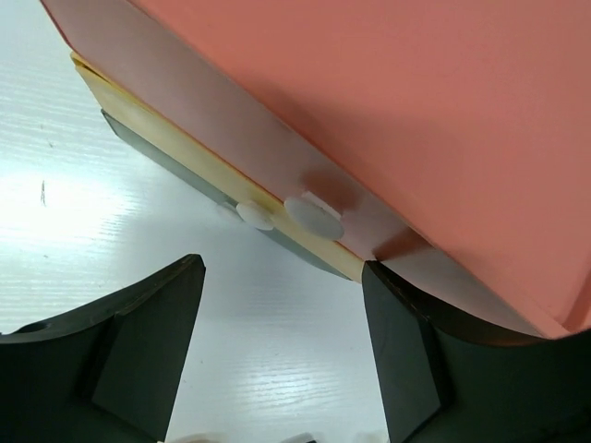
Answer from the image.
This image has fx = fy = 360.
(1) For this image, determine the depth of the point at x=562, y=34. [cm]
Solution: 10.3 cm from the camera.
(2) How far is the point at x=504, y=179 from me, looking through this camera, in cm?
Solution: About 9.8 cm.
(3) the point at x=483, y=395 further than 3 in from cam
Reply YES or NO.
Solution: NO
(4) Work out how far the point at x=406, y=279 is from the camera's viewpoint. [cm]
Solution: It's about 14.3 cm away.
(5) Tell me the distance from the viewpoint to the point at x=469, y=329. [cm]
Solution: It's roughly 7.7 cm from the lens.
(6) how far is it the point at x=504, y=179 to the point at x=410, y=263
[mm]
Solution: Approximately 39 mm.
